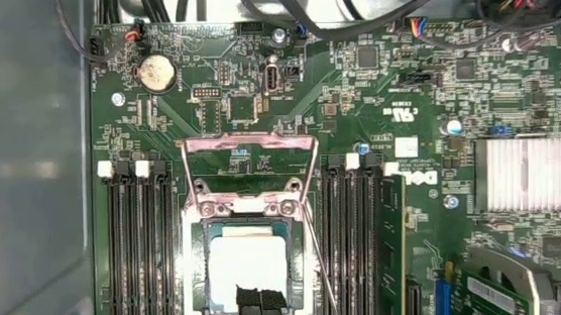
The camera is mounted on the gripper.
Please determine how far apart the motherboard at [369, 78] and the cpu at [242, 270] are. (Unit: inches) About 5.3 in
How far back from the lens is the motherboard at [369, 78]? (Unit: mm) About 236 mm
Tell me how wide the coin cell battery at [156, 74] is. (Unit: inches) About 0.9 in
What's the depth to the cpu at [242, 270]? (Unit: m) About 0.229 m
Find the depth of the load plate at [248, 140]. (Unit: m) About 0.233 m
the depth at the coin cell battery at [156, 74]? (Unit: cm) About 22.9 cm
